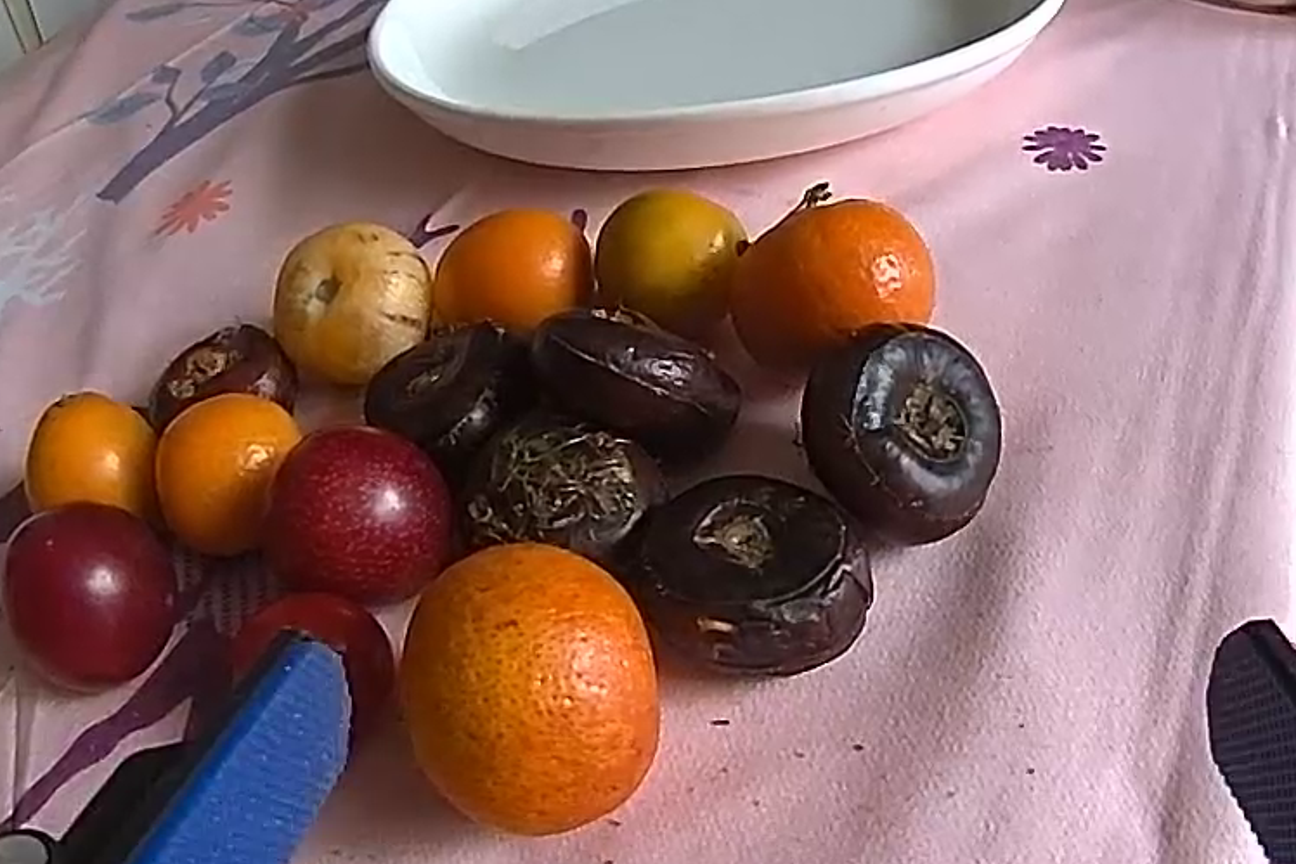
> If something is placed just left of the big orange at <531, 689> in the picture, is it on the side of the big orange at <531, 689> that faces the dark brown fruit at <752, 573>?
no
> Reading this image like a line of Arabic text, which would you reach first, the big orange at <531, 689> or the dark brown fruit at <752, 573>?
the dark brown fruit
